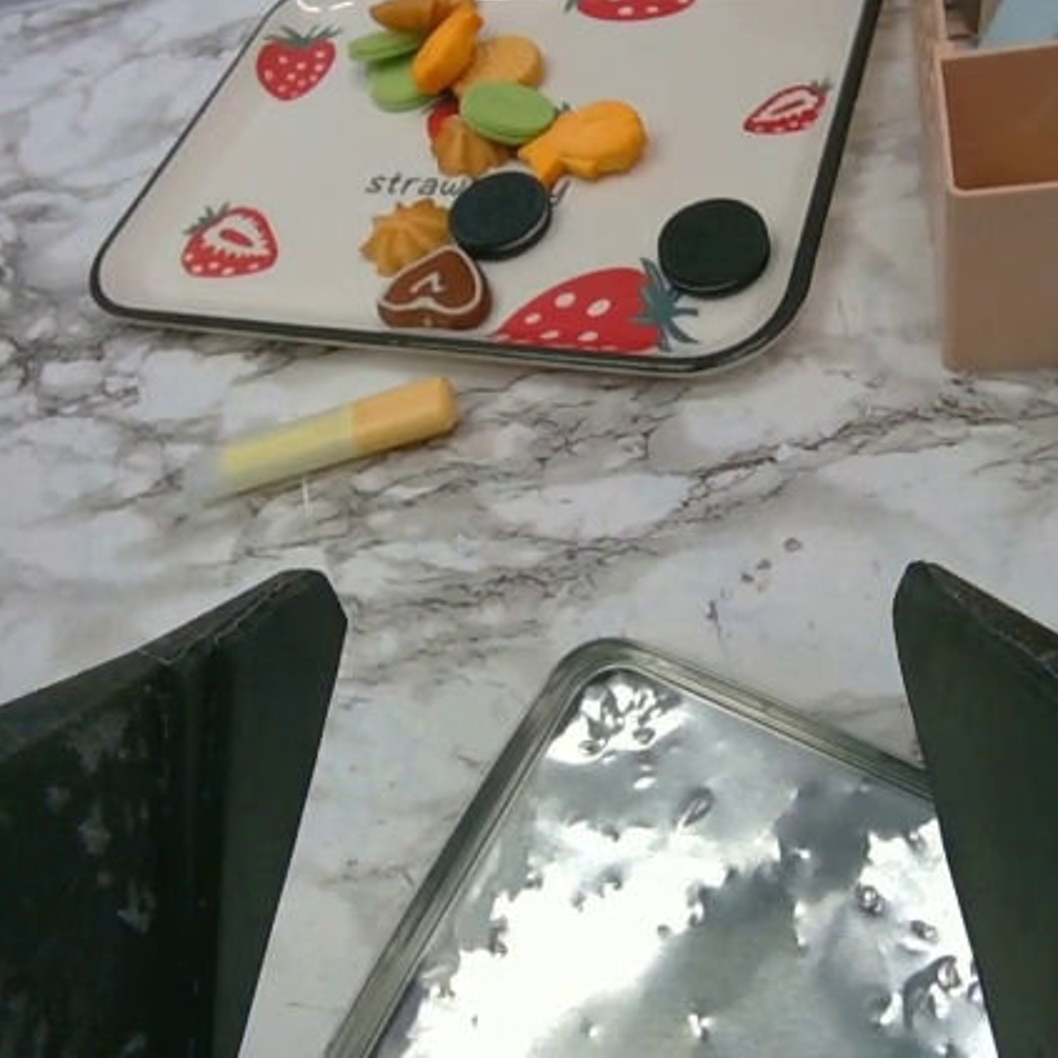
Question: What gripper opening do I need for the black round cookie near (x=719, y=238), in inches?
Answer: Around 1.8 inches, I'd say.

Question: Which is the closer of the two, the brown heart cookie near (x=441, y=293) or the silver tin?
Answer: It's the silver tin.

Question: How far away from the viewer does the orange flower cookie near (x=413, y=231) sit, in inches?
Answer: The camera is 17.4 inches from the orange flower cookie near (x=413, y=231).

